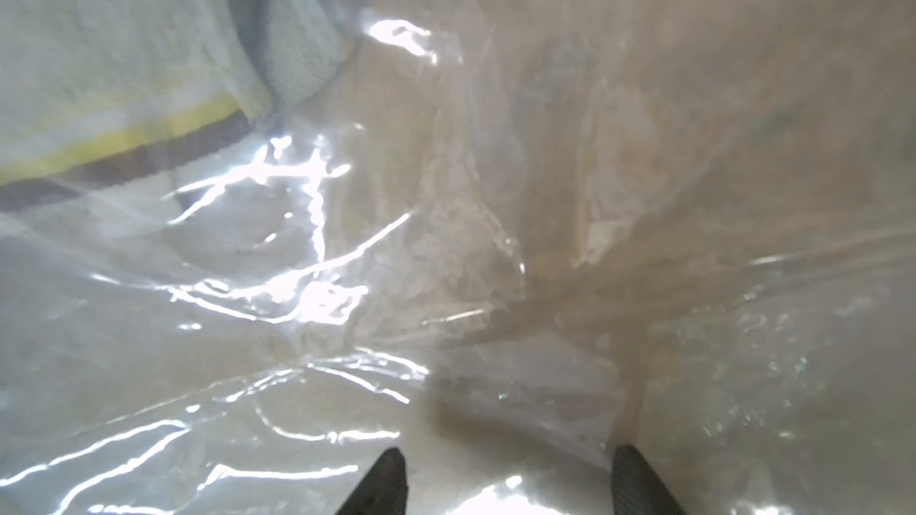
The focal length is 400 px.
Question: how do i move the hand so it points straight at the vacuum bag near (496, 257), left/right and up/down
Answer: 0.3 cm left; 4.0 cm up

Question: What's the remaining forward stroke to the vacuum bag near (496, 257)?
Answer: 2.6 cm

